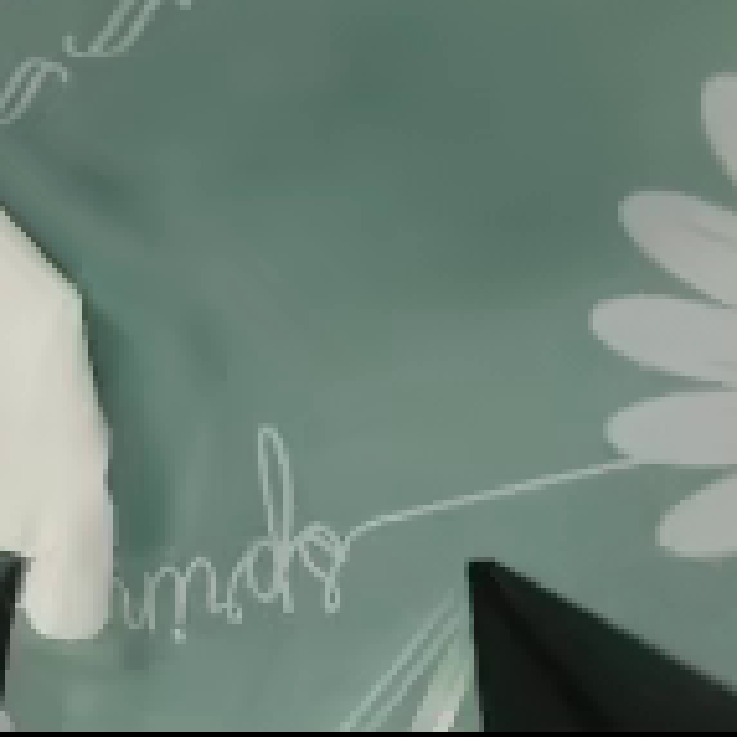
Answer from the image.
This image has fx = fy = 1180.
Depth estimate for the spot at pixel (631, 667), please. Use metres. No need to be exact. 0.15m
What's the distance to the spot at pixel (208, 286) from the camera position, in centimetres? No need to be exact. 26cm
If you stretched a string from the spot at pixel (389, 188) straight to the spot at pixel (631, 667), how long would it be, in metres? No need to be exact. 0.11m
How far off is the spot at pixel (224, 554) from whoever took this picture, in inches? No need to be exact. 11in
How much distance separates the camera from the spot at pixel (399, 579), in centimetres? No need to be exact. 27cm
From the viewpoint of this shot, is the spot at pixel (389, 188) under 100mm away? no
